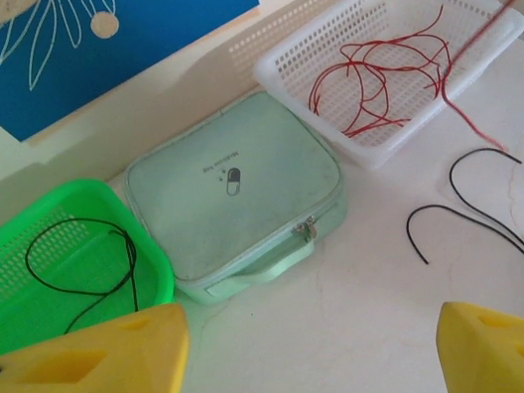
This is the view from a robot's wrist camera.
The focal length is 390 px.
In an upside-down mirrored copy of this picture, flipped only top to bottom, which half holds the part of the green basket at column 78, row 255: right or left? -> left
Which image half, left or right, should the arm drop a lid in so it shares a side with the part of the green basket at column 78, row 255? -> left
